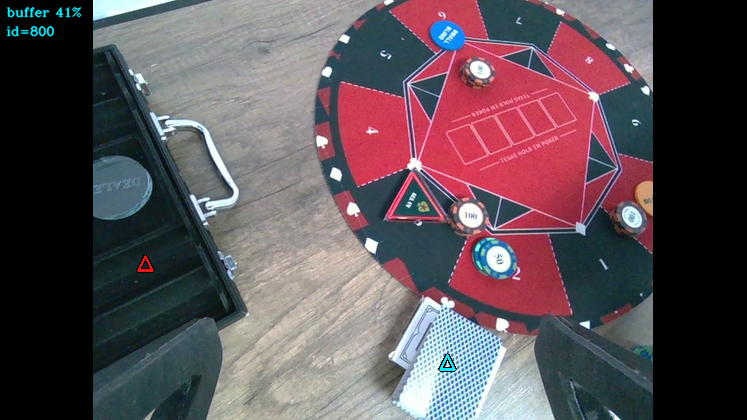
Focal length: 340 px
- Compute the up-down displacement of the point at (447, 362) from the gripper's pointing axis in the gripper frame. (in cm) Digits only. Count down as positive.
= +16.0
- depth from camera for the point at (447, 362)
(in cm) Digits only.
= 28.3
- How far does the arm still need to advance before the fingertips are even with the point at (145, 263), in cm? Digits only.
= 17.7
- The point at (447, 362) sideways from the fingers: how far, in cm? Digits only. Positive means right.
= +5.8
